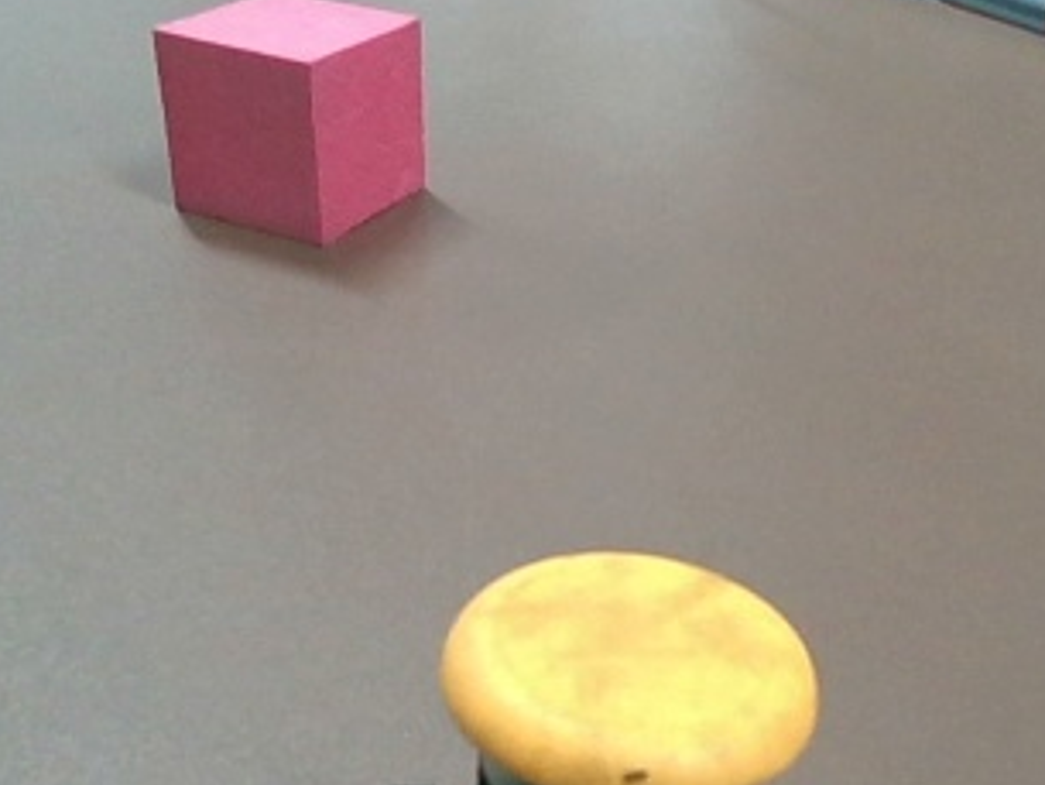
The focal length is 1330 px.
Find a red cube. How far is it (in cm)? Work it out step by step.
Pixel: (292, 97)
Endpoints: (166, 118), (423, 118)
Size in the image = 423 - 166 = 257 px
True size ≈ 8.0 cm
Distance = focal length × true size / size in the image = 1330 × 8.0 / 257 = 41.4 cm
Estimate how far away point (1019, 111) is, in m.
0.580
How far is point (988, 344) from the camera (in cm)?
39.3
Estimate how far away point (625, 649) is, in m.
0.134
